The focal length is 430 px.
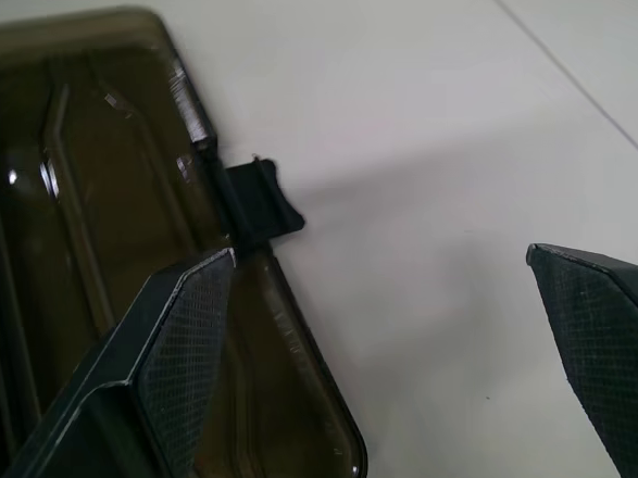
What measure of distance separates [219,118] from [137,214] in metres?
0.052

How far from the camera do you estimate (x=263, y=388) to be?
12.8 cm

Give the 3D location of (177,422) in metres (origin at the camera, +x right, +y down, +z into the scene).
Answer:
(-0.022, 0.029, 0.067)

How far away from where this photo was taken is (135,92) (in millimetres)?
176

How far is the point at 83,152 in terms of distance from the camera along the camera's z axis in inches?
6.29

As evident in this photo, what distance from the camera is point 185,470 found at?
0.070 meters

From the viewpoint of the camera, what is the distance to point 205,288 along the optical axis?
3.31 inches

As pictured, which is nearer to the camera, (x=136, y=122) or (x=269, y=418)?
(x=269, y=418)

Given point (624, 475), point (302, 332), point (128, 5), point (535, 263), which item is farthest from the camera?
point (128, 5)

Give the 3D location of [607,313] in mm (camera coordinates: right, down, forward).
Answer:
(49, 13, 73)

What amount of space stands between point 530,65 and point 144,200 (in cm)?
20.7

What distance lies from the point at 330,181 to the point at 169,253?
6.6 cm

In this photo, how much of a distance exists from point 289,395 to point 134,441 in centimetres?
7.4

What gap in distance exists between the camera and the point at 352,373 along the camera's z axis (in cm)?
13.3

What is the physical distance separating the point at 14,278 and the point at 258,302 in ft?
0.254

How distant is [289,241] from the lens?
0.153 meters

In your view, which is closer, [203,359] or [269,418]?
[203,359]

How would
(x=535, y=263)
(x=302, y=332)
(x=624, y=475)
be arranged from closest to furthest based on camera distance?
(x=624, y=475) < (x=535, y=263) < (x=302, y=332)

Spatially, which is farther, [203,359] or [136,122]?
[136,122]

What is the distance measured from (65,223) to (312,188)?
88mm

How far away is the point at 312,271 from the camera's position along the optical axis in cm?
14.9

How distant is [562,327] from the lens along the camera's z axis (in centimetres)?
8.7

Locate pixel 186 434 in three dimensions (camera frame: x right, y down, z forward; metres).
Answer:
(-0.022, 0.032, 0.070)
